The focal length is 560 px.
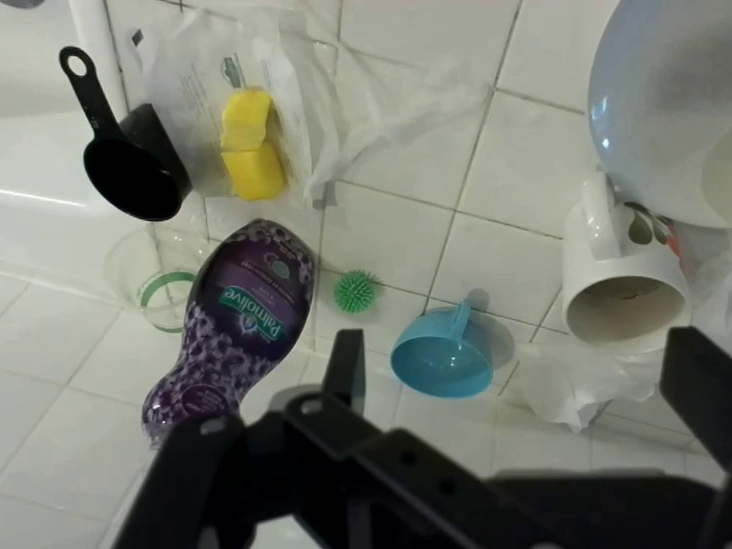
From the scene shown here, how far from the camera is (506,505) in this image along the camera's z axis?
0.077m

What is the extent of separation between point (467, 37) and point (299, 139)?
0.465 ft

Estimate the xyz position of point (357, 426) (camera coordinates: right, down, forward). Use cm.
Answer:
(-0.2, 2.9, 10.8)

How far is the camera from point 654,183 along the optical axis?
1.209ft

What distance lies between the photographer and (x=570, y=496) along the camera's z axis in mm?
89

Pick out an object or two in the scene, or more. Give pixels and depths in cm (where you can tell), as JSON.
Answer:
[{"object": "purple soap bottle", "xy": [246, 305], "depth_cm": 46.0}, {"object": "green spiky ball", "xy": [354, 292], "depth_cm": 52.0}, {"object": "white flowered mug", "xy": [624, 283]}]

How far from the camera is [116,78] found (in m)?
0.455

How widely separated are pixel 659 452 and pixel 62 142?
2.264ft

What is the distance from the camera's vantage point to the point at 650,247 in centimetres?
35.0

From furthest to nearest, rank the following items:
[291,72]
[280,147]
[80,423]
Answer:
[80,423]
[280,147]
[291,72]

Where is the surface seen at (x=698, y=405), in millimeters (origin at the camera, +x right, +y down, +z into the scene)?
(83, 33, 134)

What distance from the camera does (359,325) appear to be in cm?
59.6

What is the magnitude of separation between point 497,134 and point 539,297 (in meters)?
0.173

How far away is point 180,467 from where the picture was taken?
99 millimetres

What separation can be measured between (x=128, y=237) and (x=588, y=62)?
1.501 feet

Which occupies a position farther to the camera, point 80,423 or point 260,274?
point 80,423

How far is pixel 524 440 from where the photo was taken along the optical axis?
60.4cm

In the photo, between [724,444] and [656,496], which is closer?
[656,496]
